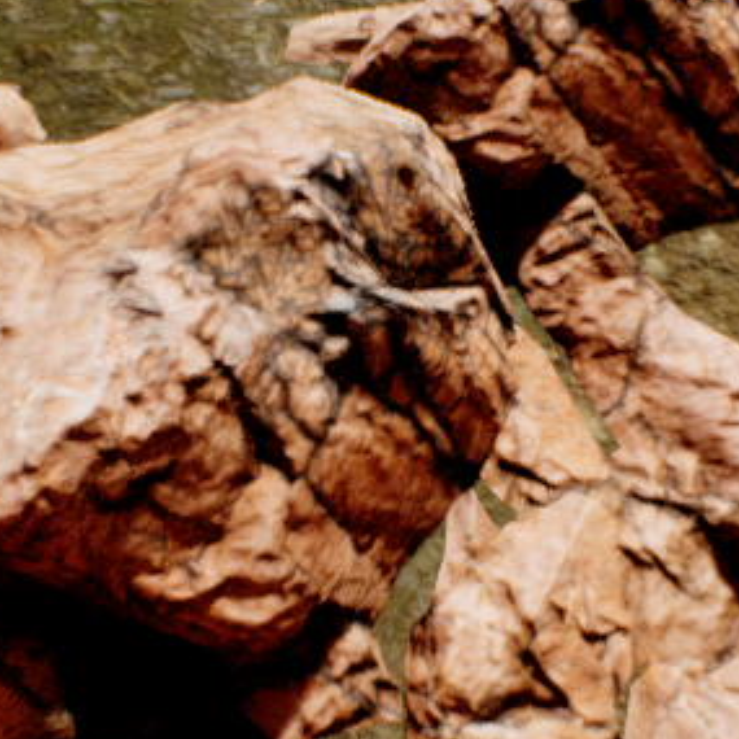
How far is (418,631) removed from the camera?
773 inches

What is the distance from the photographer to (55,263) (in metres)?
20.9

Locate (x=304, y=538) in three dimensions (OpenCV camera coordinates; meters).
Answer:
(-1.39, 3.62, 17.79)

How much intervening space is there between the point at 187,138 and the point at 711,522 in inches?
705

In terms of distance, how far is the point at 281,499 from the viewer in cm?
1751

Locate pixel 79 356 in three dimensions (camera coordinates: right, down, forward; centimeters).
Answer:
(-585, -26, 1675)

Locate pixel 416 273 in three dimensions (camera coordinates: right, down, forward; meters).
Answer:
(1.22, -2.50, 21.70)

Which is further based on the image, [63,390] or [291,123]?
[291,123]

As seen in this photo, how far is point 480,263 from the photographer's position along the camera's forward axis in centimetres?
2266

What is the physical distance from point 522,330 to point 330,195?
8.34 meters

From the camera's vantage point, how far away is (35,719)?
16106 millimetres

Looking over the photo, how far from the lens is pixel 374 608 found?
64.8ft

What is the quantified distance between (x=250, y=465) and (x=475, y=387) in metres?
6.84

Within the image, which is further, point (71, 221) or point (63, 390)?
point (71, 221)

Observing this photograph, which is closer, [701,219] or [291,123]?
[291,123]

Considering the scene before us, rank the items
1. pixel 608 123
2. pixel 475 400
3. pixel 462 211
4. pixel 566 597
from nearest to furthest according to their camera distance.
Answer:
pixel 566 597 < pixel 475 400 < pixel 462 211 < pixel 608 123

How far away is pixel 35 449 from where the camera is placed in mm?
15295

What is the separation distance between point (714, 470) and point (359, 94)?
50.2 feet

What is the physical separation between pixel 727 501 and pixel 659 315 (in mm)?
6310

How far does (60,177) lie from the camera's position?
24.0m

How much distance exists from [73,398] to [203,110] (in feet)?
51.4

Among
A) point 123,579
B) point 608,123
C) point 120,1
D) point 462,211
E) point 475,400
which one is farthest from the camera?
point 120,1

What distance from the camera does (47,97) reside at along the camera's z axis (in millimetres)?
28335
